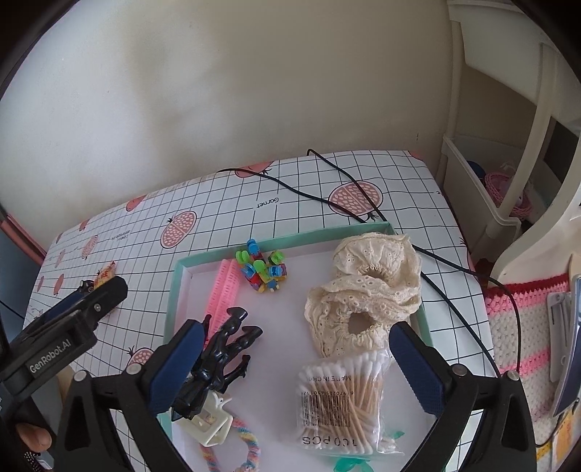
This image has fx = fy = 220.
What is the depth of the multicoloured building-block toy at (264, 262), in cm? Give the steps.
Actual size ≈ 3.8 cm
Edge pixels: (247, 280), (277, 250)
Size in the image = √((277 - 247)² + (280 - 250)²) = 42 px
Distance from the camera = focal length × actual size / size in the image = 220 × 3.8 / 42 = 19.9 cm
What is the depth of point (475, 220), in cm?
26.0
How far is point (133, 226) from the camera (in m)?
0.35
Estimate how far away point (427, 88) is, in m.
0.25
